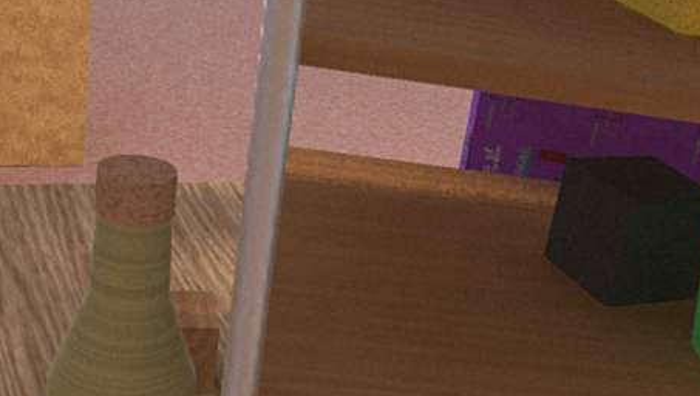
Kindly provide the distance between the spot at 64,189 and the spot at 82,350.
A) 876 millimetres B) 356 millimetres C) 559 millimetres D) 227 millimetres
C
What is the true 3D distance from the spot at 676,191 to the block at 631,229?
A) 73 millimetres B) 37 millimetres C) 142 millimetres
B
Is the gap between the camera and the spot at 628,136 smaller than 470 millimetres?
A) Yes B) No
B
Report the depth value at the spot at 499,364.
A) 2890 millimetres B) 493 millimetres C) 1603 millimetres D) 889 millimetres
B
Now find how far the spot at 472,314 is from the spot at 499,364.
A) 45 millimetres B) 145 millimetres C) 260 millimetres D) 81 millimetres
A
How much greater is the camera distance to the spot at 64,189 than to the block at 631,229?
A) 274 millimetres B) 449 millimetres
B
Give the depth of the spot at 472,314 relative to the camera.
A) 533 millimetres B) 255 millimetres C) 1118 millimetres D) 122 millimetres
A
